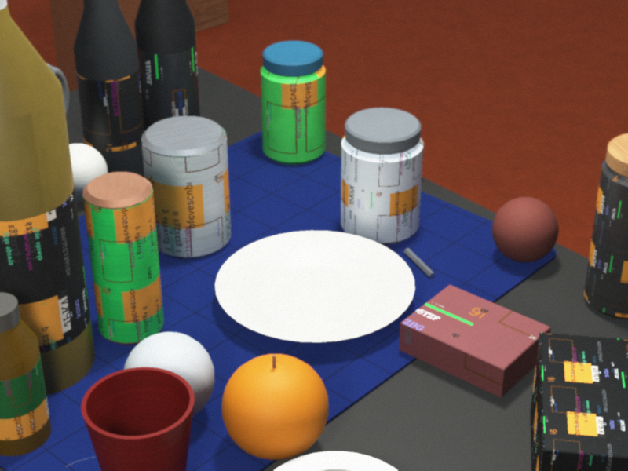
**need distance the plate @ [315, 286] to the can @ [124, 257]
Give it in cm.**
18.6 cm

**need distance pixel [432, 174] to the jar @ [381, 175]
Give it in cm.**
206.2 cm

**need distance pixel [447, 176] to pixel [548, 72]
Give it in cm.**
75.1 cm

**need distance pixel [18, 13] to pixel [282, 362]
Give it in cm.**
348.5 cm

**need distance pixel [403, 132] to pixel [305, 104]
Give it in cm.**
16.8 cm

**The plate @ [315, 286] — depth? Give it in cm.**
102.7 cm

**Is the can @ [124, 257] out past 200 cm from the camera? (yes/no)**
no

